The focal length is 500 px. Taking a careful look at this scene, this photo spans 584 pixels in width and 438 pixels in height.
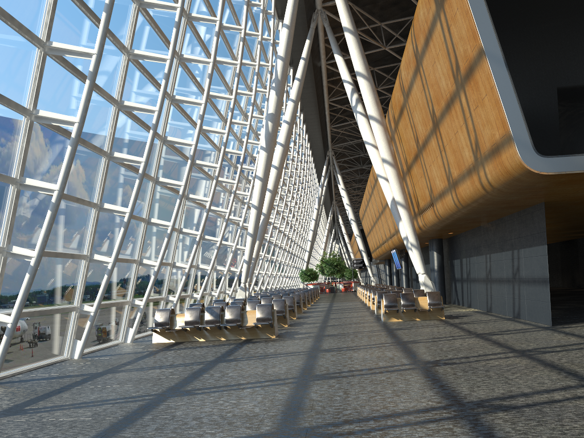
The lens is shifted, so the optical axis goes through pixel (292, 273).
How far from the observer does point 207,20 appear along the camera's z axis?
13392 mm

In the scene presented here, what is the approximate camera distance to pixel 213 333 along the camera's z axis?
13067mm

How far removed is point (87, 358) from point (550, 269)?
1407 inches

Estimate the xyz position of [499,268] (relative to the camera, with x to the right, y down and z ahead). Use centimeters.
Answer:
(658, -17, 1591)

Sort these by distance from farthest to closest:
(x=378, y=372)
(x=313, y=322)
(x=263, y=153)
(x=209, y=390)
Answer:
(x=263, y=153) > (x=313, y=322) > (x=378, y=372) > (x=209, y=390)

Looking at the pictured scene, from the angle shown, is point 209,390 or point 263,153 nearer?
point 209,390

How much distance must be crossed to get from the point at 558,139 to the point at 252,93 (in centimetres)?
1045

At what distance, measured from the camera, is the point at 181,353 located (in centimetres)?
1080

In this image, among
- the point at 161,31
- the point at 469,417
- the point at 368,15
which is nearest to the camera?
the point at 469,417

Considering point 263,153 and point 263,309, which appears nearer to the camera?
point 263,309

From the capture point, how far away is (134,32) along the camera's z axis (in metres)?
10.8

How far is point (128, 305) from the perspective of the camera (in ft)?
44.2

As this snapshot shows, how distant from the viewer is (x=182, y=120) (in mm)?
14782

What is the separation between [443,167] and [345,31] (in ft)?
26.4

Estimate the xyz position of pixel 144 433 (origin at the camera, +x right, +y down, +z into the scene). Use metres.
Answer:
(-1.46, 1.57, 4.95)

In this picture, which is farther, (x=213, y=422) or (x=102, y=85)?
(x=102, y=85)

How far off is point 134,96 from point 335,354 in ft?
24.4

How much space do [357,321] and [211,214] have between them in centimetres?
732

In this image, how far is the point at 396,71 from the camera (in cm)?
3958

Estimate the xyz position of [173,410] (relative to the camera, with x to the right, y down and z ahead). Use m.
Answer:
(-1.36, 1.58, 5.79)

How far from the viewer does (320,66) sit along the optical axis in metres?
31.4

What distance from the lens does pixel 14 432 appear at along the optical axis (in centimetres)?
525

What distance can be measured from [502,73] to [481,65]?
1.50 feet
